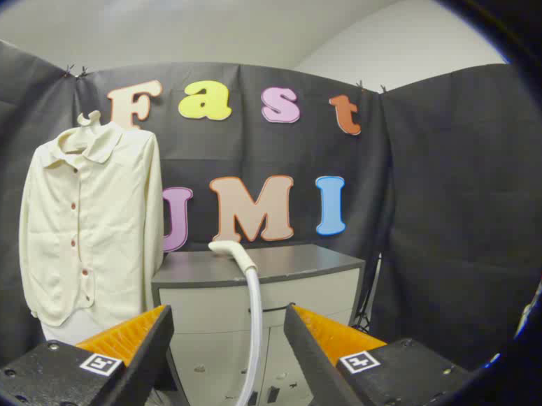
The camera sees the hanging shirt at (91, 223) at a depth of 410 millimetres.
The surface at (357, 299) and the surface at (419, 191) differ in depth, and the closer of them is the surface at (357, 299).
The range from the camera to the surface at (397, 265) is 1089 millimetres.
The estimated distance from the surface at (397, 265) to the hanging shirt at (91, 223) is 1357 millimetres.
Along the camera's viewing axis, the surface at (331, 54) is 1499 millimetres out.
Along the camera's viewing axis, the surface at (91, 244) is 401 millimetres out.
